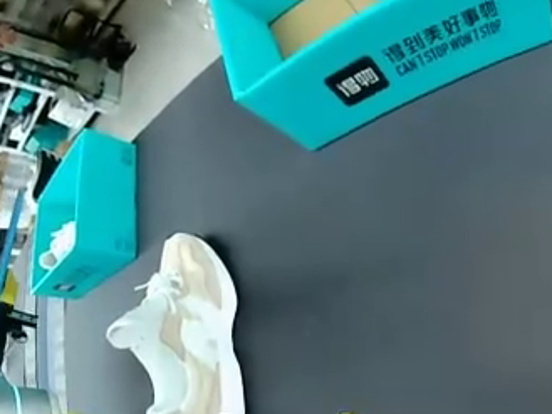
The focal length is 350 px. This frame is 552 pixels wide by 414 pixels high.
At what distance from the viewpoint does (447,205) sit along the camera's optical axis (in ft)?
1.08

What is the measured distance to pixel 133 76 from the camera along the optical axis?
3.11 meters

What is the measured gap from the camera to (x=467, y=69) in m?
0.34

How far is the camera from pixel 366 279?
0.36m

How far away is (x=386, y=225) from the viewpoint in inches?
14.47

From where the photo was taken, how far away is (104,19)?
4.29 m

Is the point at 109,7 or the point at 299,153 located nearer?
the point at 299,153

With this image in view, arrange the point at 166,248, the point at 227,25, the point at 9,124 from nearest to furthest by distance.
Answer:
the point at 227,25 < the point at 166,248 < the point at 9,124

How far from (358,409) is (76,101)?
3591mm

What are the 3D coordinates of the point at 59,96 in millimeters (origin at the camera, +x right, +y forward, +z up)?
(-2009, 2888, 1218)

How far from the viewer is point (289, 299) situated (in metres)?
0.42

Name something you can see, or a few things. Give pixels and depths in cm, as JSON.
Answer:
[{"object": "shoe", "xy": [185, 334], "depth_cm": 39.4}]

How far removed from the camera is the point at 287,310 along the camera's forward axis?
1.359 feet

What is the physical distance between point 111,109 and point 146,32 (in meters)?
0.95

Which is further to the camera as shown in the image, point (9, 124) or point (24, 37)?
point (9, 124)

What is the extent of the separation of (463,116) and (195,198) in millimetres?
432

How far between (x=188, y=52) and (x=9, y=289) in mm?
2592

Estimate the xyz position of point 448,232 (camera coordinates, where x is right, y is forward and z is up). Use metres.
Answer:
(0.173, 0.323, -0.016)
